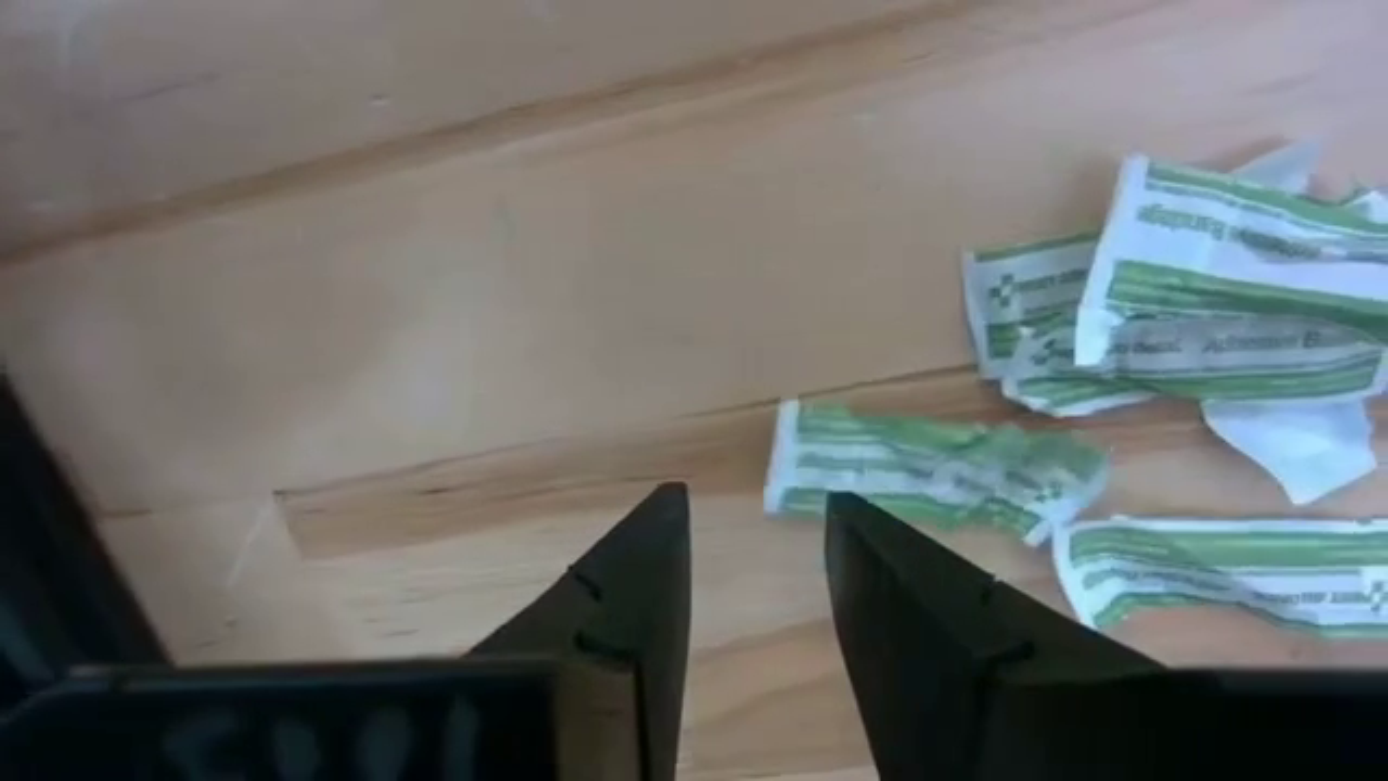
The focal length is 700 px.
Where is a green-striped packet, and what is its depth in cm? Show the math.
Pixel: (961, 476)
Endpoints: (772, 455), (1097, 494)
Size in pixels = √((1097 − 772)² + (494 − 455)²) = 327 px
Real size ≈ 5.7 cm
Depth = focal length × real size / size in pixels = 700 × 5.7 / 327 = 12.2 cm
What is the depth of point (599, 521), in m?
0.136
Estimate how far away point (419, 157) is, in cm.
11.5
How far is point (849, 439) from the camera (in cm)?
12.4
